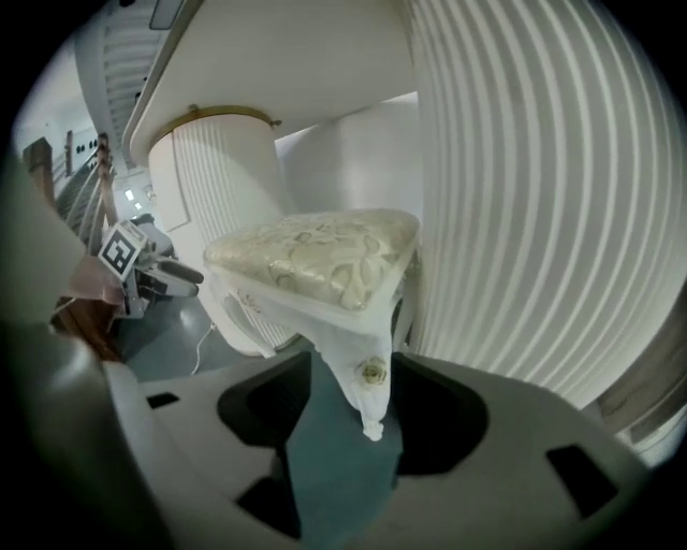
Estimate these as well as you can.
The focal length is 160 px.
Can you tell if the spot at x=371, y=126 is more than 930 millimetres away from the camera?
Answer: No
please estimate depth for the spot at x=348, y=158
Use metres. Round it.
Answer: 0.52 metres
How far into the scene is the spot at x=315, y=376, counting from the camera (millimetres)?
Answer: 442 millimetres
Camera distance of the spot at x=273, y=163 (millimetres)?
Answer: 399 millimetres
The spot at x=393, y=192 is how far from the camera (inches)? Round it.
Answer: 19 inches
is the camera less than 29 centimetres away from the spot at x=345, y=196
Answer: No
